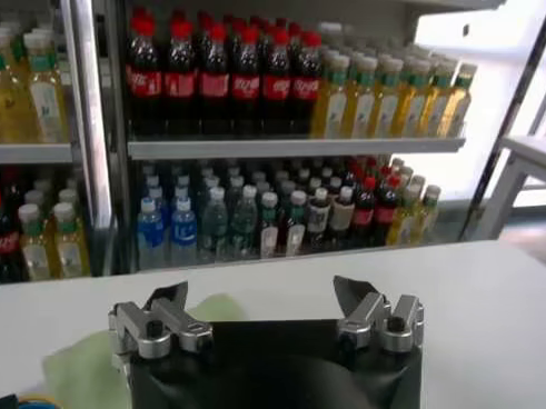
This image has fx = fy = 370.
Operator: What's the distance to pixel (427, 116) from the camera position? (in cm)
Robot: 97.4 centimeters
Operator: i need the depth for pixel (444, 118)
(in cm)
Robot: 99.6 centimeters
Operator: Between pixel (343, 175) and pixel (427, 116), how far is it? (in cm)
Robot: 26.8 centimeters
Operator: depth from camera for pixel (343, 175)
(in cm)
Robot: 108.8 centimeters
